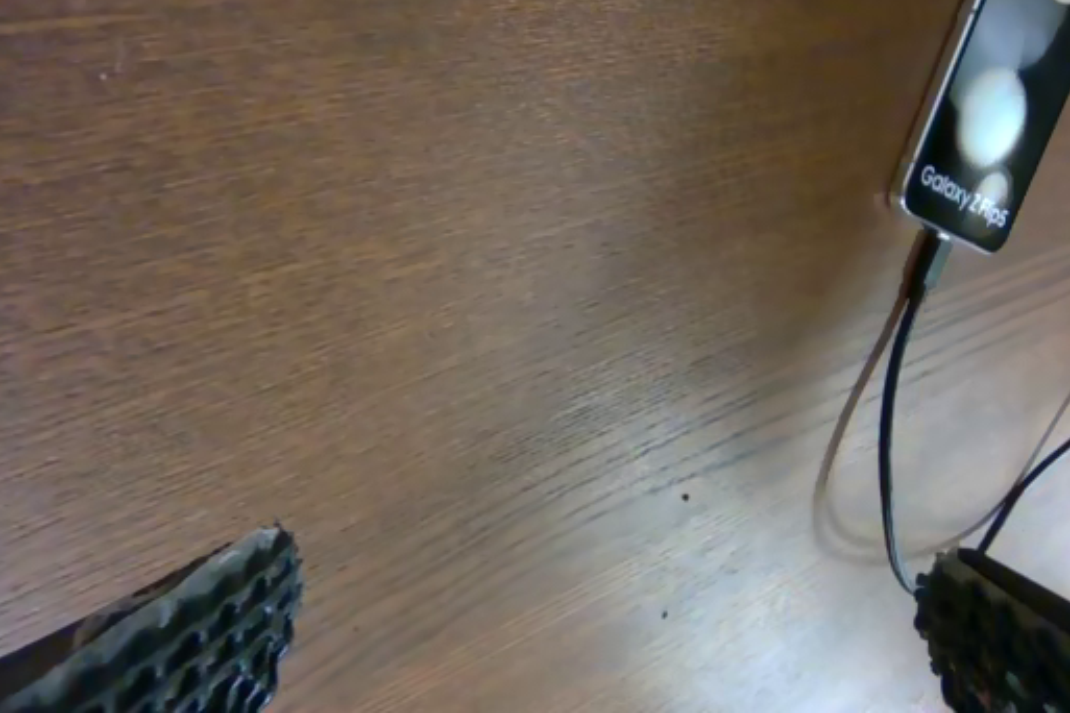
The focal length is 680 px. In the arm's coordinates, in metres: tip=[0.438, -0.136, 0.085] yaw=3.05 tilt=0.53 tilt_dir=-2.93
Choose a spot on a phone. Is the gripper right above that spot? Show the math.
Phone: pixel (1033, 7)
Spot straight below the gripper: (438, 369)
Gap right in the picture ≈ 0.213 m
Gap up in the picture ≈ 0.103 m
Picture right, in the arm's axes = (cos(yaw), sin(yaw)) = (cos(3.05), sin(3.05)) = (-0.996, 0.091)
Picture up, in the arm's axes = (-sin(yaw), cos(yaw)) = (-0.091, -0.996)
Move = gap right * picture right + gap up * picture up = 0.213 * (-0.996, 0.091) + 0.103 * (-0.091, -0.996) = (-0.222, -0.083) m
Goal = tip + move = (0.438, -0.136) + (-0.222, -0.083) = (0.216, -0.219) m
Distance to move = sqrt((-0.222)^2 + (-0.083)^2) = 0.237 m
Lined up (within 0.02 m)? 0.237 >= 0.02, so no
